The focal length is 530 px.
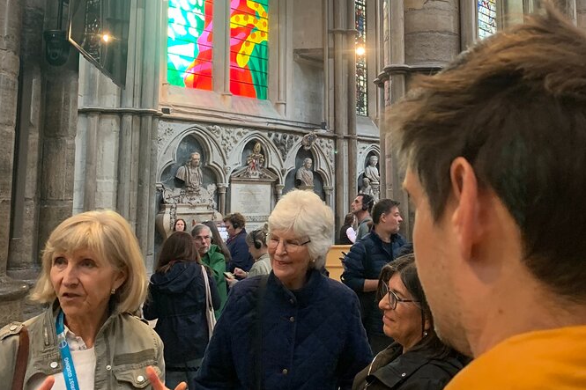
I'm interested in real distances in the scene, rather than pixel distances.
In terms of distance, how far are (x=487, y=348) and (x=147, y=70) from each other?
32.0 feet

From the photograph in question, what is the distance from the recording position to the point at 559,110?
1.64ft

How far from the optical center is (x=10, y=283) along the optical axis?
10.6 ft

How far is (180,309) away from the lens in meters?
3.24

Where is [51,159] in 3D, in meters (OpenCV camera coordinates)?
(-1.81, -0.26, 4.00)

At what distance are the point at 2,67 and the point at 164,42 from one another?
28.2 feet

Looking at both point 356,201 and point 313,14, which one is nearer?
point 356,201

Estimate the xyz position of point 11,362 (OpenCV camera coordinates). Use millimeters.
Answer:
(-746, 444, 1415)

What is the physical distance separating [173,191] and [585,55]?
10.6m

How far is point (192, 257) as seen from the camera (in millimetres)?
3355

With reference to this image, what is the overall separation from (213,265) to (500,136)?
12.4 ft

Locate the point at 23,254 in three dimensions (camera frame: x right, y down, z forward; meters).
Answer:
(-1.93, 0.43, 3.81)

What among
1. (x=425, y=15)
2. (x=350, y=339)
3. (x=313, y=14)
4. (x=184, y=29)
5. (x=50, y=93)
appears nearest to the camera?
(x=350, y=339)

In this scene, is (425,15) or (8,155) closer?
(8,155)

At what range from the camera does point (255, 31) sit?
13386 millimetres

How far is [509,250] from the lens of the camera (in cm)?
52

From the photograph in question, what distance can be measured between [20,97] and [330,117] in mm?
10561

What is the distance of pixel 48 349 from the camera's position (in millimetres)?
1464

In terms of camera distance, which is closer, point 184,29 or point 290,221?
point 290,221

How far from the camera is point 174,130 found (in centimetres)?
1089

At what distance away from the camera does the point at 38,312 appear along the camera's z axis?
392 cm

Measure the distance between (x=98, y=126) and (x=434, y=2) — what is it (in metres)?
6.47

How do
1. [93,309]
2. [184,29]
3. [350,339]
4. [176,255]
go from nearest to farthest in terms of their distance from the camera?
[93,309] < [350,339] < [176,255] < [184,29]
